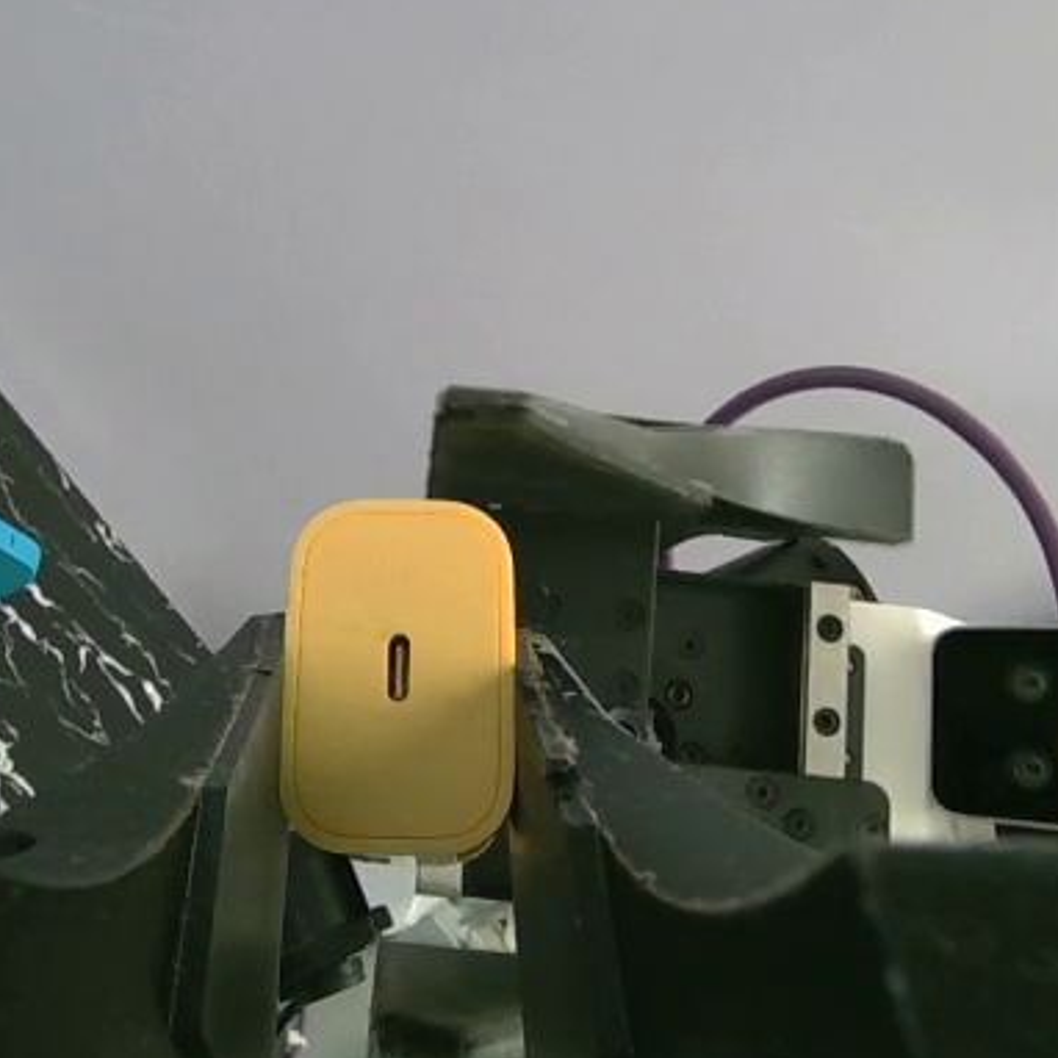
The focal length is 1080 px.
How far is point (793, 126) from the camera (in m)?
0.713
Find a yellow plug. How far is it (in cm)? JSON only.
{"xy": [402, 594], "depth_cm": 13.0}
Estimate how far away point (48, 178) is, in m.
0.781
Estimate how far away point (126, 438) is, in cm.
84.7
